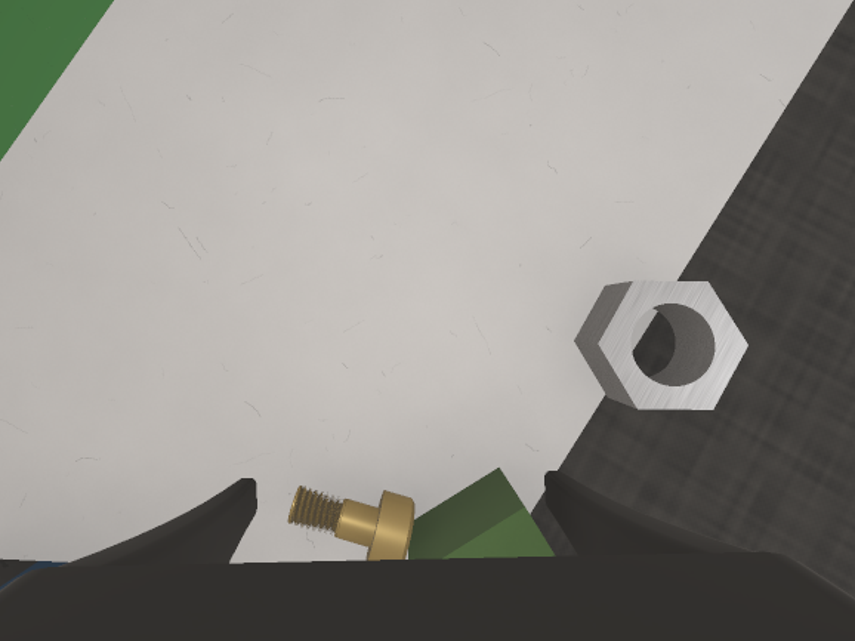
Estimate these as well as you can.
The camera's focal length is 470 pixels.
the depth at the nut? That's 15.0 centimeters.
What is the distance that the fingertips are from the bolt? 1.6 centimeters away.
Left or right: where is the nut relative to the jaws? My answer: right.
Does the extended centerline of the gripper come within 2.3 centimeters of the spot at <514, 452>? No.
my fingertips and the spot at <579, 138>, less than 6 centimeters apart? No.
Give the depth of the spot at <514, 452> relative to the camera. Around 16.0 centimeters.
